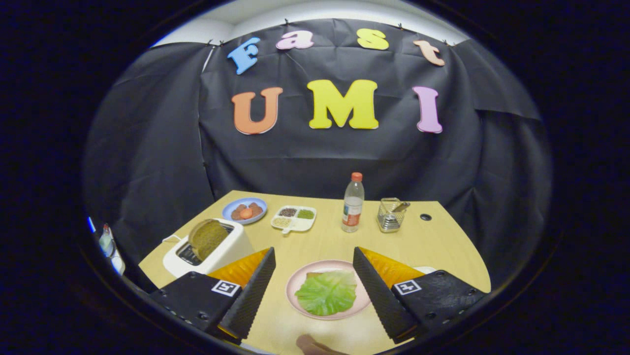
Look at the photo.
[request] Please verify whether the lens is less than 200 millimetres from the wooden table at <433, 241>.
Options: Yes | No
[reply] No
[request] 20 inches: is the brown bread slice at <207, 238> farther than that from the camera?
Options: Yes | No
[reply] No
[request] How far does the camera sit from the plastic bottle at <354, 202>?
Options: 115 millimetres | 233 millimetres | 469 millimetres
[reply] 469 millimetres
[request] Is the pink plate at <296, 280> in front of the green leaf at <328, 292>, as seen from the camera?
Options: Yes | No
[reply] No
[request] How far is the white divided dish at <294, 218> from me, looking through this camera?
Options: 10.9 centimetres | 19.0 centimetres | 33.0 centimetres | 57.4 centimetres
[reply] 57.4 centimetres
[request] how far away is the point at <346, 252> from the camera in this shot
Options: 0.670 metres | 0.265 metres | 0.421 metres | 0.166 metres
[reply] 0.421 metres
